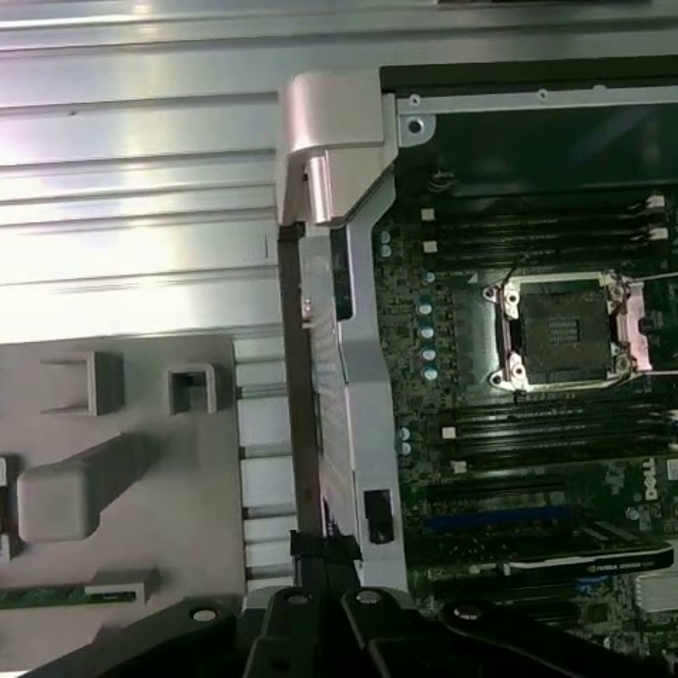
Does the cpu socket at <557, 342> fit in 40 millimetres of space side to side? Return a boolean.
false
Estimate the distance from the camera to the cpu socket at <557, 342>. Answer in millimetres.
362 millimetres
